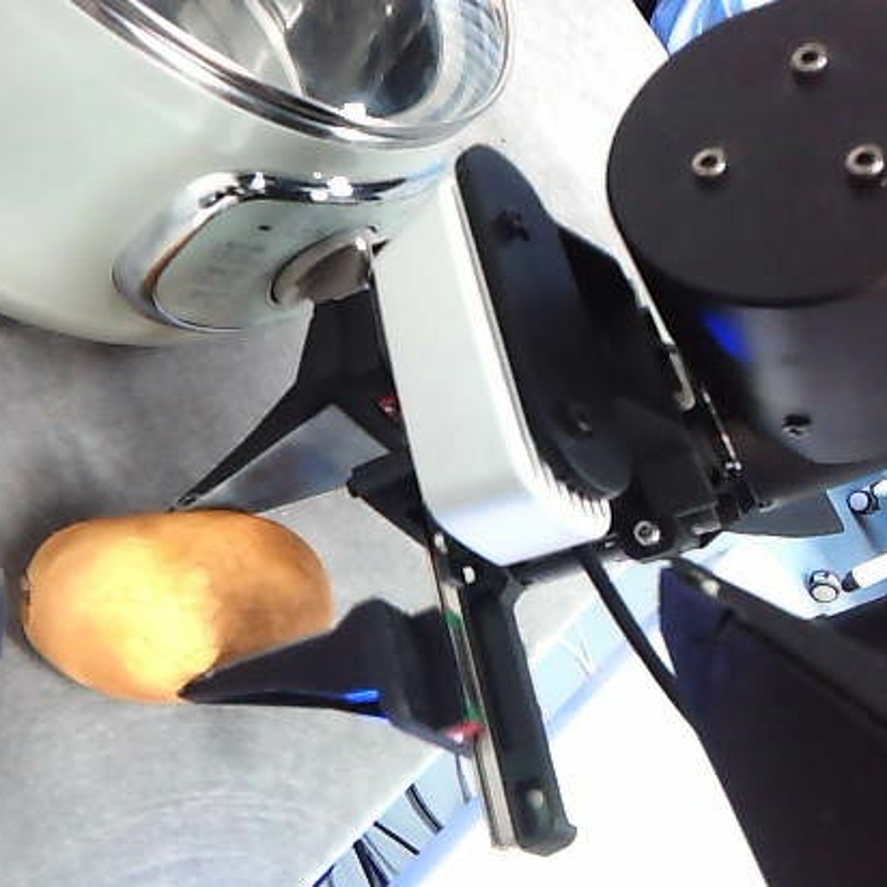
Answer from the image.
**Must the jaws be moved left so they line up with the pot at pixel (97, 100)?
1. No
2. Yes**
2

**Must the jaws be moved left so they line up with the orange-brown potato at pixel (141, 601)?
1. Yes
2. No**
1

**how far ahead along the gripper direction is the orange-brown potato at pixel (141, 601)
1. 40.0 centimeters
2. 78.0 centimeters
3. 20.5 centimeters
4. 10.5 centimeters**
4

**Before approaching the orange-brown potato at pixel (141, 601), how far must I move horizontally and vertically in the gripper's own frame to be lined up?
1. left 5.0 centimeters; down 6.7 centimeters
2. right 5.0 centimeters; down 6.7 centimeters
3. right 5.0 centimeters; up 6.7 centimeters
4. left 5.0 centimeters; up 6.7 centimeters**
1

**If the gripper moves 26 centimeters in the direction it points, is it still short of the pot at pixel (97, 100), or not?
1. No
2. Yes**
1

